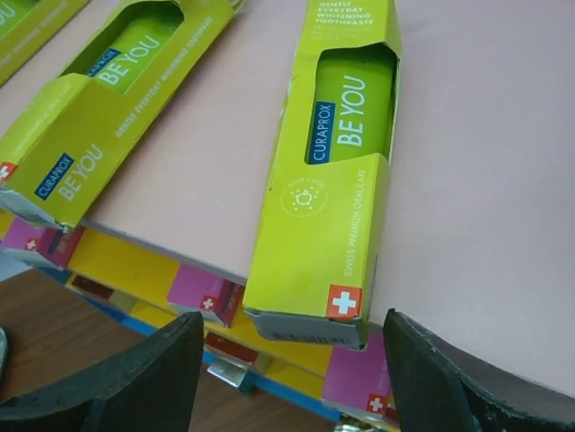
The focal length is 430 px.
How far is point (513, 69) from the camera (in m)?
0.199
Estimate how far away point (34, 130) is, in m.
0.173
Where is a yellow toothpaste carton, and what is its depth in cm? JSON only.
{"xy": [317, 243], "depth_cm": 13.5}
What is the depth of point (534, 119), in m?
0.184
